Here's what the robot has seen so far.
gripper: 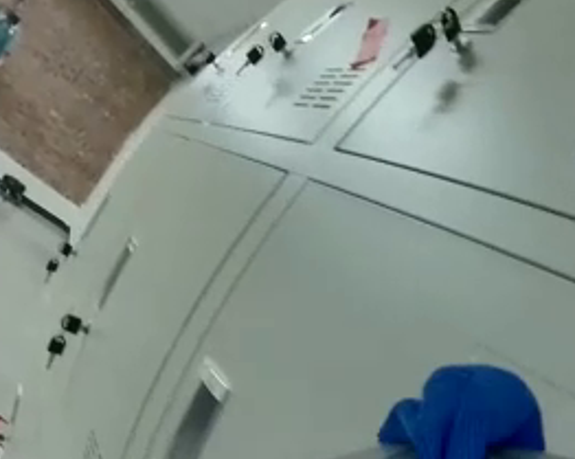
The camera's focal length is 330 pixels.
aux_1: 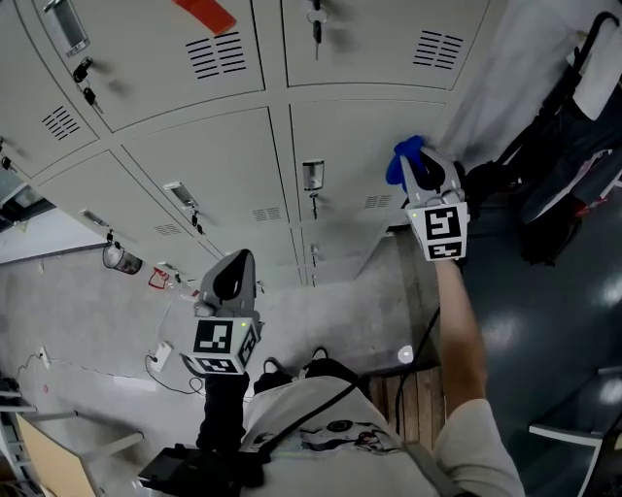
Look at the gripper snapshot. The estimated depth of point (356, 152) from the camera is 23.8 cm.
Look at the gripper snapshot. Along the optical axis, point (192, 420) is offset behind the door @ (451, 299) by 8.3 cm.
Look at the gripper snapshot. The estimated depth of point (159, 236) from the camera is 39.2 cm.
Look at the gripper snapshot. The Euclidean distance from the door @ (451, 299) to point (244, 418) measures 13.5 cm.
